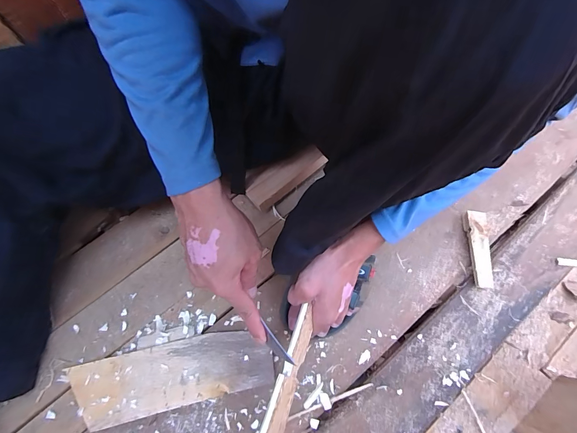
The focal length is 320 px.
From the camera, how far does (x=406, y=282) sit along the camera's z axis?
1.663 feet

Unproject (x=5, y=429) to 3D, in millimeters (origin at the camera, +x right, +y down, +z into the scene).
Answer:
(-400, 300, 478)

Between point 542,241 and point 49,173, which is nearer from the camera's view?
point 49,173

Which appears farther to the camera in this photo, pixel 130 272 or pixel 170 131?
pixel 130 272

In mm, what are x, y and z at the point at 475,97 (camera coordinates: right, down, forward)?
(69, -44, 117)

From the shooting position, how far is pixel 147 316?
1.684 feet

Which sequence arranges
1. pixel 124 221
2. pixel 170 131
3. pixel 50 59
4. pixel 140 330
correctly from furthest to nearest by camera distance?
pixel 124 221, pixel 140 330, pixel 50 59, pixel 170 131

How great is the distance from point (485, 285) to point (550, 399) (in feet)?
0.525

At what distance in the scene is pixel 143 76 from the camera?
11.19 inches

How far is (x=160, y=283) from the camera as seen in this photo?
530 millimetres

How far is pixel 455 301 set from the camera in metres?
0.492

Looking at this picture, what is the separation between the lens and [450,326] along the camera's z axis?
47.9 centimetres

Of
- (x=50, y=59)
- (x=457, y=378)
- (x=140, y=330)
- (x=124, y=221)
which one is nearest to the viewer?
(x=50, y=59)

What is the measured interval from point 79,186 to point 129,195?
0.094 m

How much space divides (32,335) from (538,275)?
0.755 meters

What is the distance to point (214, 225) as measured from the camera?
0.313 meters

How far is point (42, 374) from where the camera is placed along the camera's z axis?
1.608 feet

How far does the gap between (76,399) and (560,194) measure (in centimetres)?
81.5

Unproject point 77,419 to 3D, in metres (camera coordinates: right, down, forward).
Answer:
(-0.297, 0.286, 0.473)

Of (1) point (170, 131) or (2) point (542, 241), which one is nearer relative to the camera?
(1) point (170, 131)

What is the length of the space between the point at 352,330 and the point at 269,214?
22.7cm

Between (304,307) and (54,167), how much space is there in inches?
13.21

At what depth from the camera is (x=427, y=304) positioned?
0.496m
